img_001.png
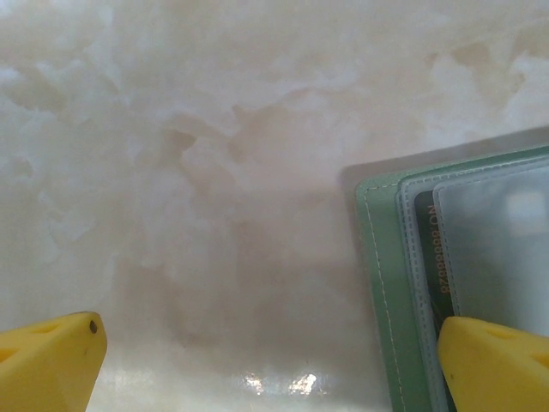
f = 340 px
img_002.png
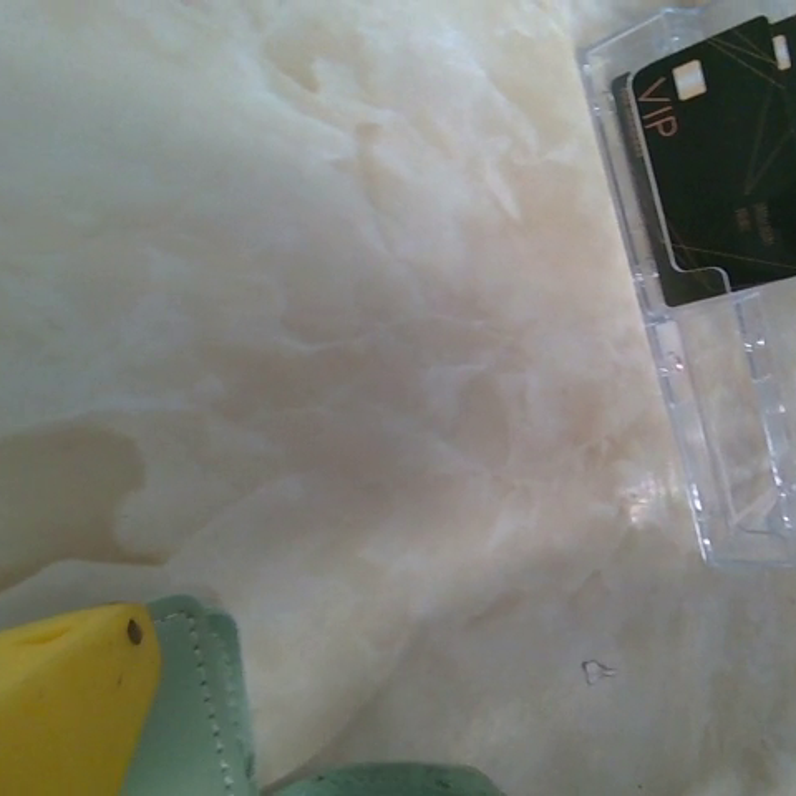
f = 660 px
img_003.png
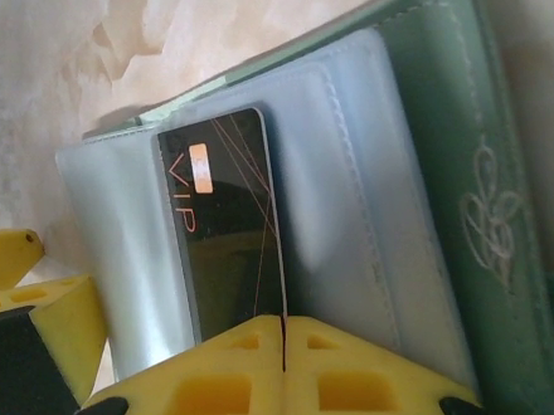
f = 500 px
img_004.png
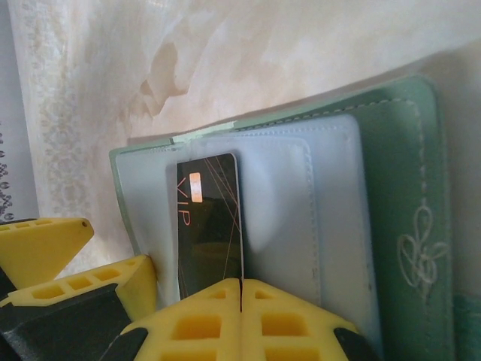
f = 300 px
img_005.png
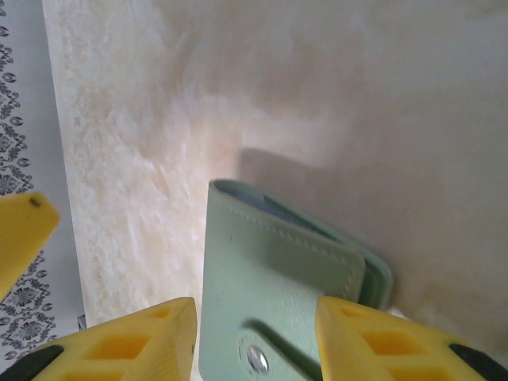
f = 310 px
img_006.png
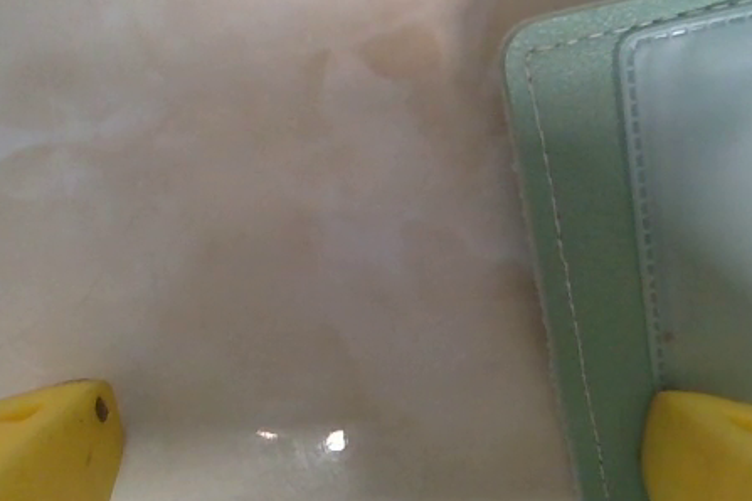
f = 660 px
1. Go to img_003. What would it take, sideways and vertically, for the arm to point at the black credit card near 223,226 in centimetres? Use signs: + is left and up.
[+1.4, +1.0]
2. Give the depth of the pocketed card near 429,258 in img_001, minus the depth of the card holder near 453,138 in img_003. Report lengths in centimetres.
2.9
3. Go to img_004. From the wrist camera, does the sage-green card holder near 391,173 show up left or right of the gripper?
right
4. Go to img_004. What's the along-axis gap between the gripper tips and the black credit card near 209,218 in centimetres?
2.4
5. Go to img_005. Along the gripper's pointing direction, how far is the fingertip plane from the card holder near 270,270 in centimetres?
1.3
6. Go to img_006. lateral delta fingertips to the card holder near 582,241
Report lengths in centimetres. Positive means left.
-2.6
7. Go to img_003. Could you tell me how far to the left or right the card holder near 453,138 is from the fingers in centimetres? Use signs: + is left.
-2.3
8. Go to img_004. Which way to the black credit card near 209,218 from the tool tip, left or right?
left
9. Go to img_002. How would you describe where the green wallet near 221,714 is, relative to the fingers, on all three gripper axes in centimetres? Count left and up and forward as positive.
[+4.7, -3.1, +1.2]
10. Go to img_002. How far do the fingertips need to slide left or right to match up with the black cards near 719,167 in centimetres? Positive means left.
-8.3
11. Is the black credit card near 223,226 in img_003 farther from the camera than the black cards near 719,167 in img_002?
no
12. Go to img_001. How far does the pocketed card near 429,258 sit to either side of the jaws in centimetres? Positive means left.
-4.6
